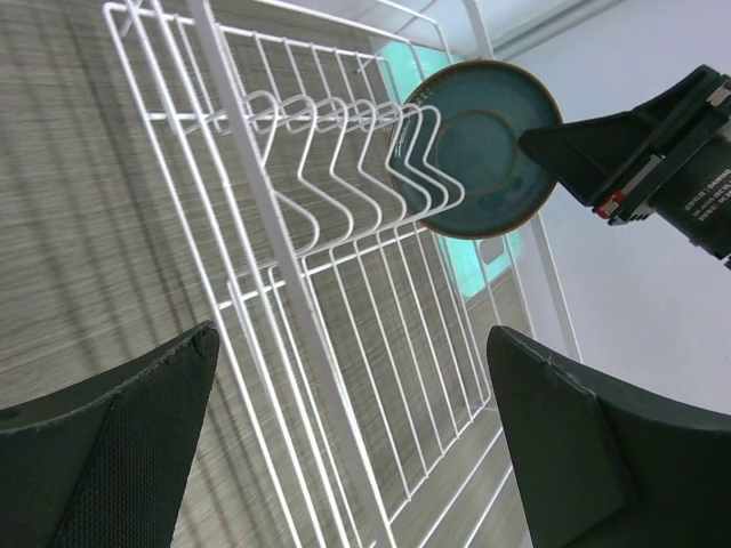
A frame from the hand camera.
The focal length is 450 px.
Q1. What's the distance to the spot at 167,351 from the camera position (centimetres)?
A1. 11.4 cm

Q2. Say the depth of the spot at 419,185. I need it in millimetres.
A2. 378 mm

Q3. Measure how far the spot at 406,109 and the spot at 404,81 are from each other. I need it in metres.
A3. 0.155 m

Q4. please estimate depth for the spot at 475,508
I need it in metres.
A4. 0.447 m

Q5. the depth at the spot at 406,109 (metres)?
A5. 0.368 m

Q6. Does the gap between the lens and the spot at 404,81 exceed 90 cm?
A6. No

